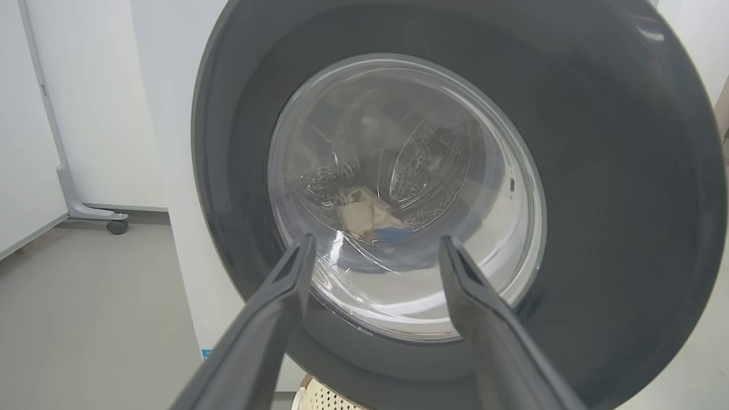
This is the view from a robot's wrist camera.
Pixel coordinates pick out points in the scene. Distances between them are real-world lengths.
**Question:** How long would a straight line from the point at <83, 153> to the point at <413, 407> be?
**Answer:** 1.225 metres.

**Question:** What is the depth value of the point at <258, 212>?
**Answer:** 0.419 metres.

**Question:** Need to know the nearer one: the point at <83, 153> or the point at <639, 349>.
**Answer:** The point at <639, 349>.

**Question:** When you look at this picture and think about how far things are from the camera, which would you say is nearer, the point at <413, 407> or the point at <233, 308>?
**Answer:** The point at <413, 407>.

**Question:** distance the point at <639, 349> and the point at <184, 80>
**Answer:** 0.485 metres.

